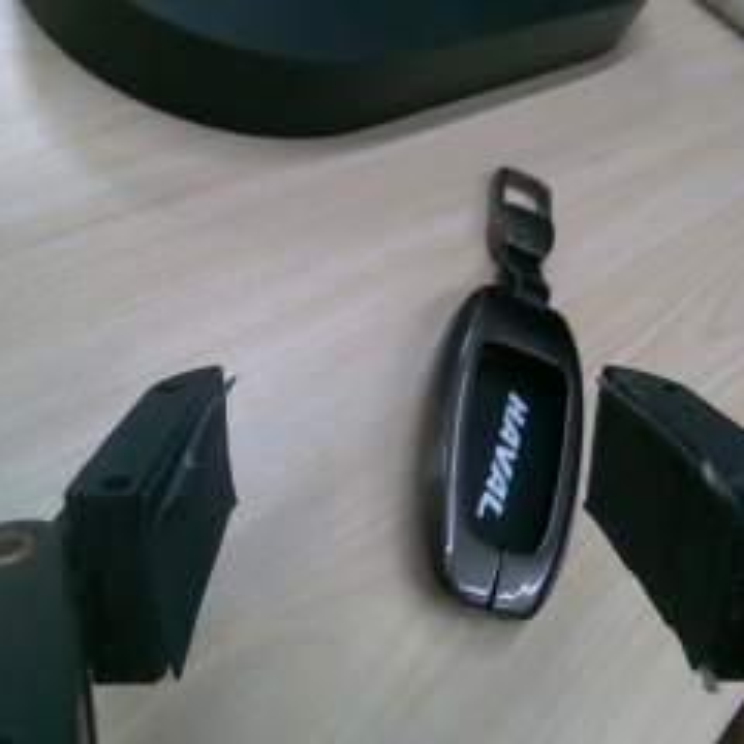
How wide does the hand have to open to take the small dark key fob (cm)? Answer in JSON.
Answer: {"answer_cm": 3.8}
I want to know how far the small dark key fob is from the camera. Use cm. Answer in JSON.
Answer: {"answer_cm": 16.3}
